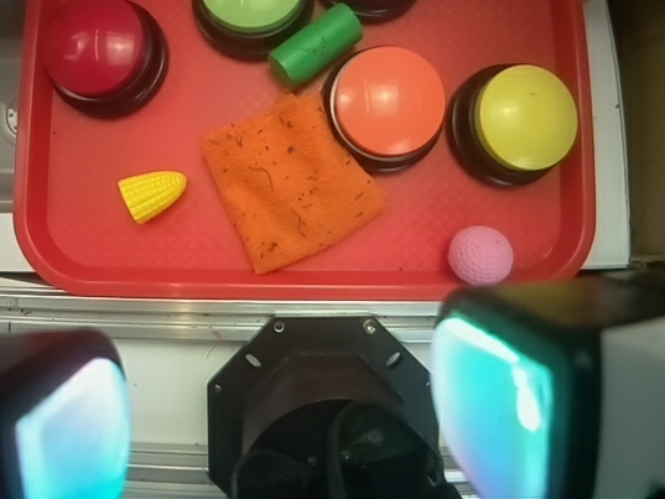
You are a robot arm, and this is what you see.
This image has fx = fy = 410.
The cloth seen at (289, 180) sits 0.263 metres from the camera.
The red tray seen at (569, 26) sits 0.293 metres from the camera.
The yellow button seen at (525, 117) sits 0.260 metres from the camera.
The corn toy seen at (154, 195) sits 0.262 metres from the camera.
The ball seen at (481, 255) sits 0.263 metres from the camera.
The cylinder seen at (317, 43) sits 0.266 metres from the camera.
